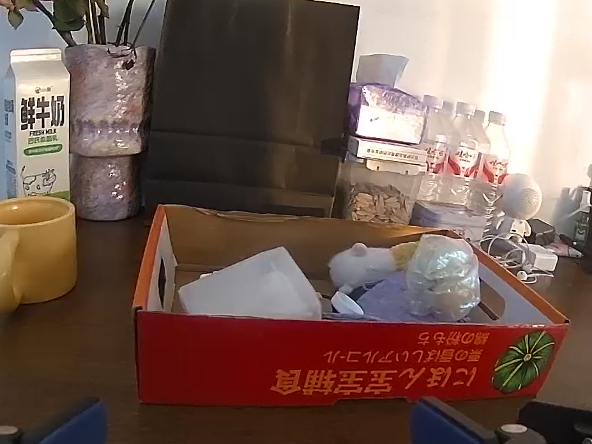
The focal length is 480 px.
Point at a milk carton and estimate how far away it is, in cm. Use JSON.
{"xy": [37, 122], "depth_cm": 51.0}
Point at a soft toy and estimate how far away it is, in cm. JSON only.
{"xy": [359, 260], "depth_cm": 46.4}
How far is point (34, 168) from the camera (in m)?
0.530
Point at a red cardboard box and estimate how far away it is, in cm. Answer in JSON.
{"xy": [326, 361], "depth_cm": 29.9}
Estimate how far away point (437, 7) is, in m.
0.640
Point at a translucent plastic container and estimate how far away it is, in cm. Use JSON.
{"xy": [256, 285], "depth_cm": 32.6}
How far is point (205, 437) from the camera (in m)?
0.282
